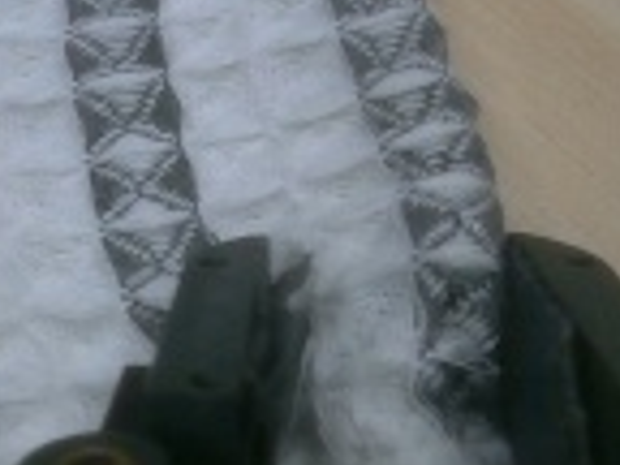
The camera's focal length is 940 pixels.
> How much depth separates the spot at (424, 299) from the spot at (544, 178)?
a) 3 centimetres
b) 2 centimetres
a
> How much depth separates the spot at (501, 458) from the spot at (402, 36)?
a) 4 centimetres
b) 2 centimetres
a
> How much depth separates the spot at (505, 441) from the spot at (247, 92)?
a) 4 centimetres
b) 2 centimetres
a
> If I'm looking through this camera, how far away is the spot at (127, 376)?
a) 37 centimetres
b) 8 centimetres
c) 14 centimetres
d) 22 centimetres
b
